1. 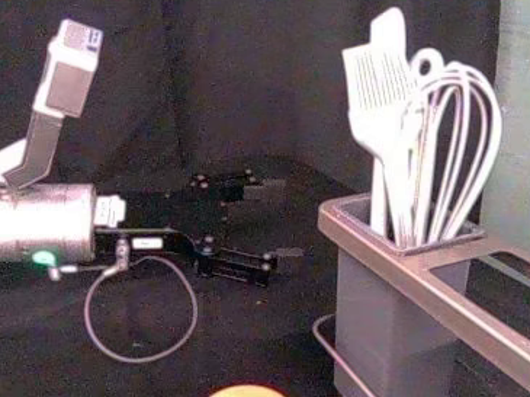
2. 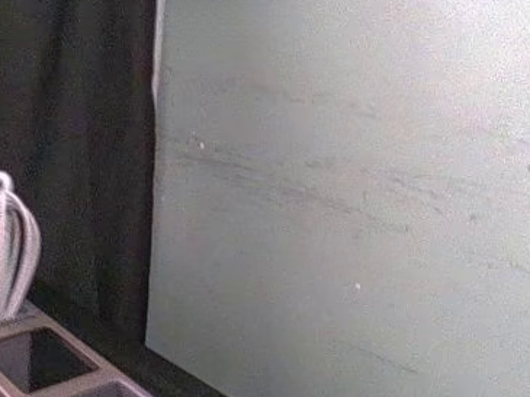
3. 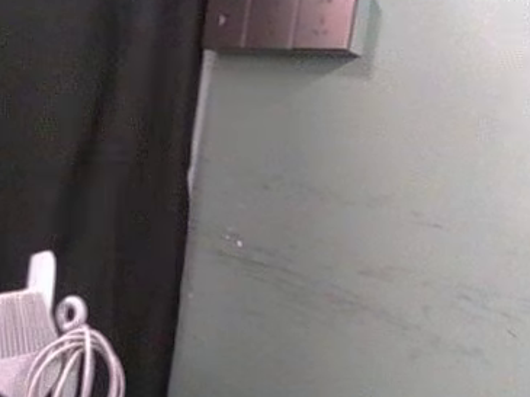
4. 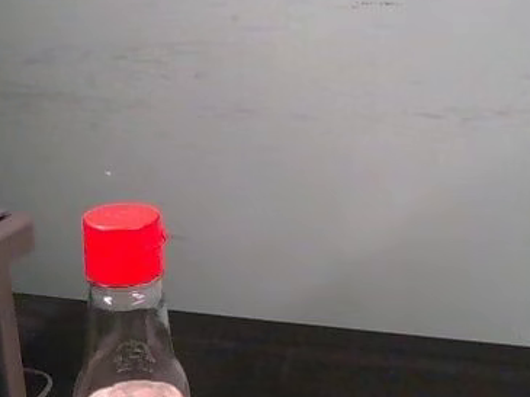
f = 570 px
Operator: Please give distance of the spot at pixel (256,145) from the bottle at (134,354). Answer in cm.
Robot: 56.4 centimetres.
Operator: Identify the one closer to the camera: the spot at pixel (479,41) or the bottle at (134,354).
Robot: The bottle at (134,354).
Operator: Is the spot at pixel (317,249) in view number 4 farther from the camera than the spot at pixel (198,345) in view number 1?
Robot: Yes.
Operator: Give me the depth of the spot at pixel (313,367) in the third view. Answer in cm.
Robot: 81.8 centimetres.
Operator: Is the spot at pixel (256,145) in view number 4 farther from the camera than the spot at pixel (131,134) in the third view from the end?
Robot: No.
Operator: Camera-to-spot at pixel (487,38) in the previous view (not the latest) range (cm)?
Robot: 68.1 centimetres.
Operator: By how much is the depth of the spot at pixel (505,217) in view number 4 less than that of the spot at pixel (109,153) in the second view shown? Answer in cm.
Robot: 24.4 centimetres.
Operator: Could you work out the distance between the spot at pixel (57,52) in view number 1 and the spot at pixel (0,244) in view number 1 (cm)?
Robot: 15.0 centimetres.
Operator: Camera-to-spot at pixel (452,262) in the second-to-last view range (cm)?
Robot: 70.6 centimetres.
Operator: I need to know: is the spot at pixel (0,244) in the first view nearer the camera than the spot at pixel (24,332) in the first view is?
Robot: Yes.
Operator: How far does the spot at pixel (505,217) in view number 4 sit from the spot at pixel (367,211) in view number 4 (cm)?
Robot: 17.1 centimetres.
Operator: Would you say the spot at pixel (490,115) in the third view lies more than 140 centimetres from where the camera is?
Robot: No.
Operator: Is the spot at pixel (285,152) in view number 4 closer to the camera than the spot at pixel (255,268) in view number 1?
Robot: No.
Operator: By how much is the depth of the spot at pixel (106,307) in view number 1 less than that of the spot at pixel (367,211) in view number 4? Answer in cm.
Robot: 25.1 centimetres.
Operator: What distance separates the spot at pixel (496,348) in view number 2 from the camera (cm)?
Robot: 71.4 centimetres.
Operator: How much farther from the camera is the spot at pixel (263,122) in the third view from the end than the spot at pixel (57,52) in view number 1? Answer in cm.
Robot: 57.4 centimetres.
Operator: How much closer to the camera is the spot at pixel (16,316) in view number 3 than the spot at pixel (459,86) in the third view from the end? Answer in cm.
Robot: 42.5 centimetres.
